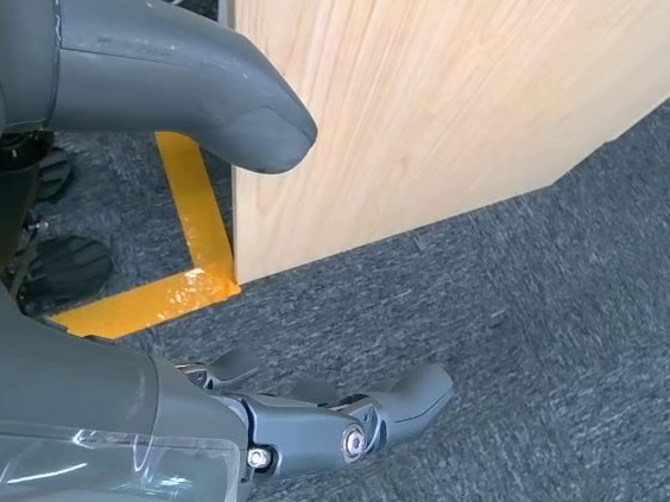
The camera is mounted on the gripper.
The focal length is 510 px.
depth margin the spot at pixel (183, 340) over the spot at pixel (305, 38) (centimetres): 29.2
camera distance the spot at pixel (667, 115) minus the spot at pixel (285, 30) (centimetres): 51.6
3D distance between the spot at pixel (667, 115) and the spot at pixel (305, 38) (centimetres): 70.8
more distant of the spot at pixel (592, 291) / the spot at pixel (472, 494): spot at pixel (592, 291)
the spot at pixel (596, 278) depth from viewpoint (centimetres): 63.8
